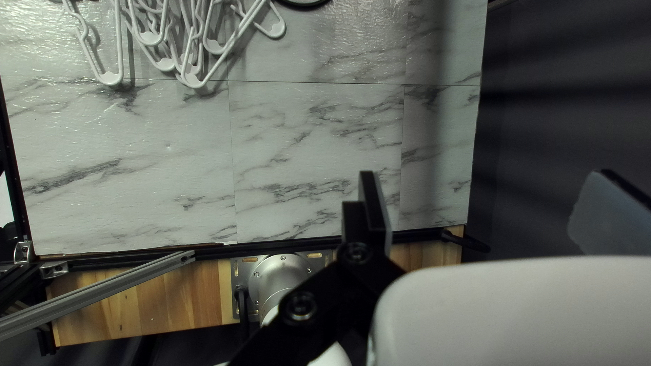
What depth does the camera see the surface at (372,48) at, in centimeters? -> The distance between the lens and the surface at (372,48) is 62.9 centimeters.
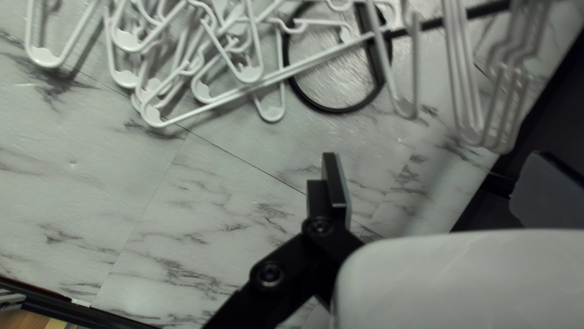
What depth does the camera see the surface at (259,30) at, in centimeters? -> The distance between the lens and the surface at (259,30) is 42.8 centimeters.
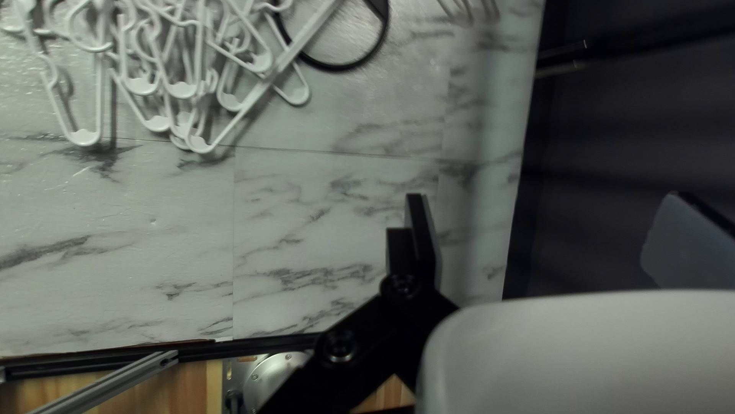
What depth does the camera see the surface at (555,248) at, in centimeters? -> The distance between the lens and the surface at (555,248) is 78.6 centimeters.
